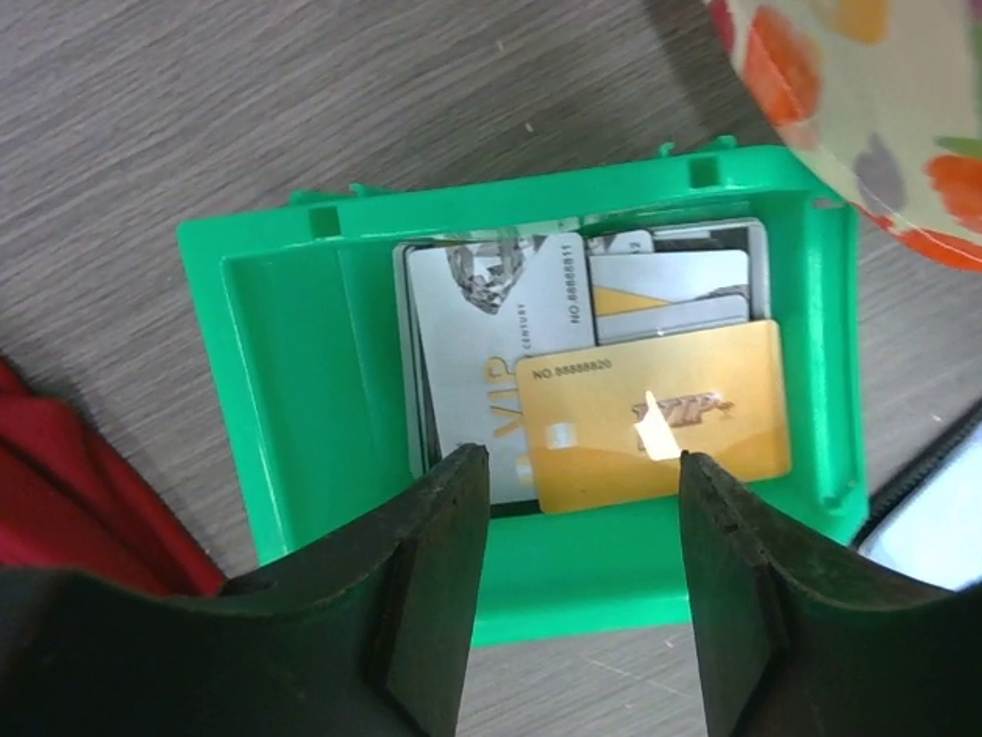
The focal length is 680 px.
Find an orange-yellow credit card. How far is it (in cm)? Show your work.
Pixel: (645, 398)
Opposite edges: (528, 438), (782, 396)
Span in the image = sqrt((782 - 528)^2 + (438 - 396)^2) = 257 px
Physical span: about 8.4 cm
Depth = focal length * physical span / span in the image = 680 * 8.4 / 257 = 22.2 cm
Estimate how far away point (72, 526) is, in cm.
21.9
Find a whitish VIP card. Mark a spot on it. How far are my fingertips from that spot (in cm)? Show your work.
Where the fingertips would meet: at (581, 460), depth: about 14.9 cm
Whitish VIP card: at (654, 280), depth: about 21.4 cm
Forward = object depth - fingertip depth = 21.4 - 14.9 = 6.5 cm
Right of the fingertips: about 2.2 cm
Down from the fingertips: about -4.9 cm
Straight-line distance = sqrt(forward^2 + right^2 + down^2) = sqrt(6.5^2 + 2.2^2 + (-4.9)^2) = 8.4 cm
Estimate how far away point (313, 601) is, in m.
0.06
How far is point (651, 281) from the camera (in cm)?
21.4
